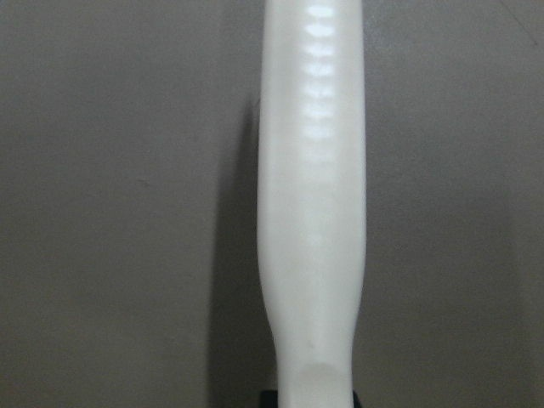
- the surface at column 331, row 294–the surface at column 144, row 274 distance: 5.8 inches.
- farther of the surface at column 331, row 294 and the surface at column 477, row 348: The surface at column 477, row 348.
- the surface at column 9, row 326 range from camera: 9.0 inches.
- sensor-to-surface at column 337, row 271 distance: 4.8 inches.
